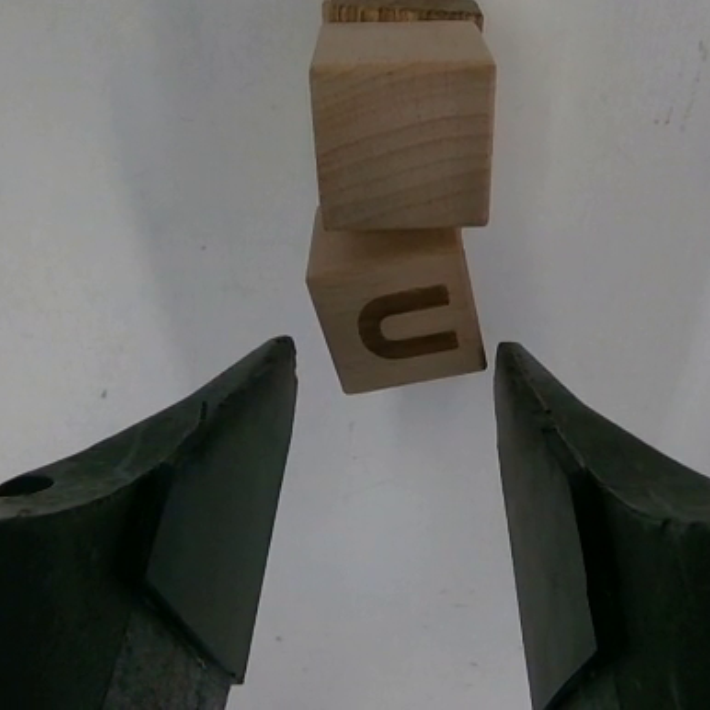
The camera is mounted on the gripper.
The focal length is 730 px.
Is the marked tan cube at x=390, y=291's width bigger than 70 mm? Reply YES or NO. NO
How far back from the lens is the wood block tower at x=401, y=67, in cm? approx. 11.3 cm
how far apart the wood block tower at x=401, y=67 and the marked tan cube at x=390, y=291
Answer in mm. approx. 40 mm
